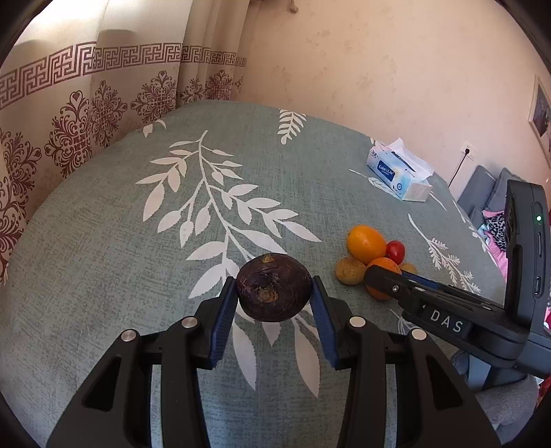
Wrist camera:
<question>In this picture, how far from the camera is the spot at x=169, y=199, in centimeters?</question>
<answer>20.3 cm</answer>
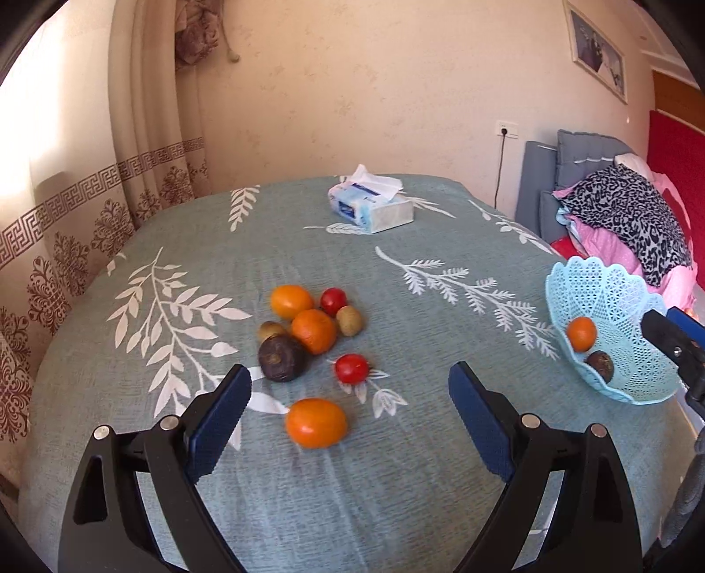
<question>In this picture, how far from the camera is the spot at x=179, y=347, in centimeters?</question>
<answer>23.9 cm</answer>
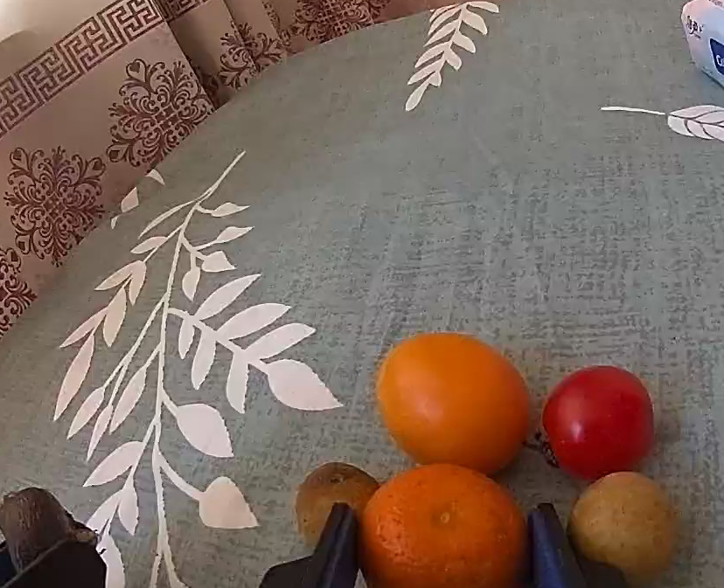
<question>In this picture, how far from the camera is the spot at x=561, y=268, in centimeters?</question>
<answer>18.3 cm</answer>
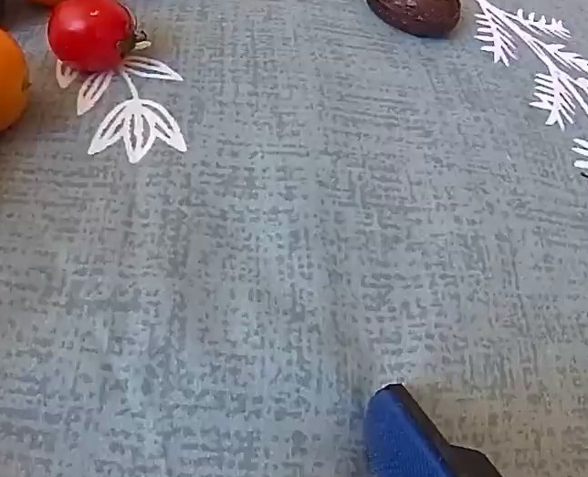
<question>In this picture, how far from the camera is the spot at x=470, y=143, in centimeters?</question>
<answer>18.1 cm</answer>
